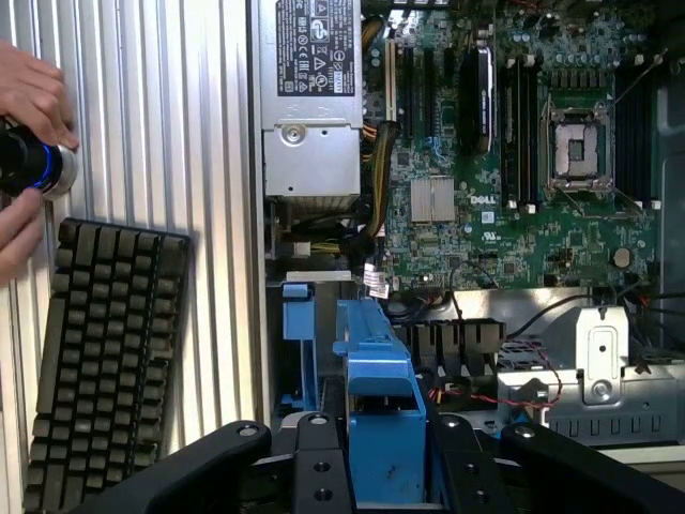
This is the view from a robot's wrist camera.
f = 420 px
Work out how far the point at x=367, y=456 is from the camera's viewpoint.
1: 2.0 inches
2: 9.3 inches
3: 4.3 inches

3

In terms of distance to the camera, which is greater: the point at x=249, y=74 or the point at x=289, y=361?
1: the point at x=289, y=361
2: the point at x=249, y=74

1

What's the as-the-crow-flies distance from the point at x=611, y=73 to the point at x=249, y=74?
1: 15.3 inches
2: 26.6 inches
3: 8.8 inches

1

Tell me the distance from the camera to the point at x=274, y=335.
1: 2.9 inches
2: 6.0 inches
3: 12.6 inches
4: 26.3 inches

3

